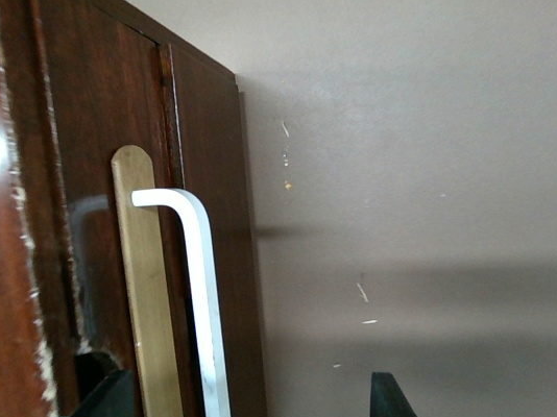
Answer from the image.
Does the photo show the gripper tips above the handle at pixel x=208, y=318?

no

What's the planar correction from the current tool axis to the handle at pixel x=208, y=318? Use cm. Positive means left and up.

2.1, 2.1

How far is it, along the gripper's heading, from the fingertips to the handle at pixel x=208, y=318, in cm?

1.6

